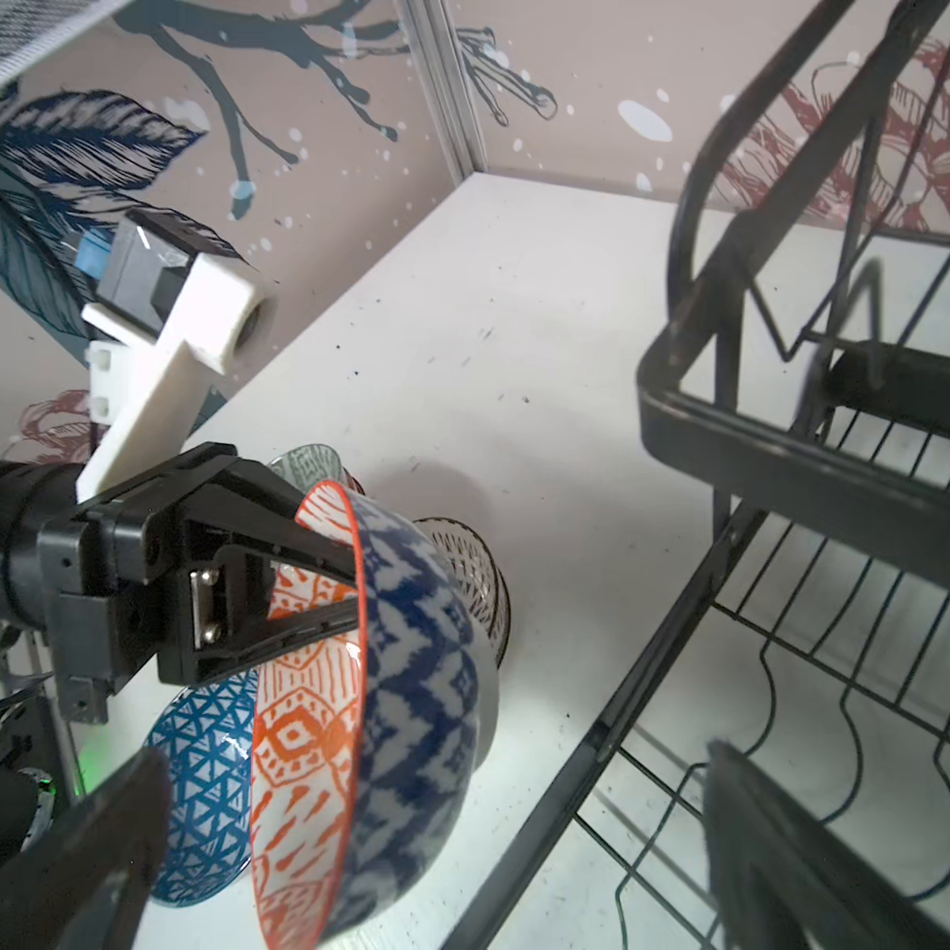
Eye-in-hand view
forward gap from the fingertips along the approach axis to the blue-and-white patterned bowl at column 422, row 667 (centimeters): 2.8
gripper lateral delta to the blue-and-white patterned bowl at column 422, row 667 (centimeters; use signs: + is right): -0.4
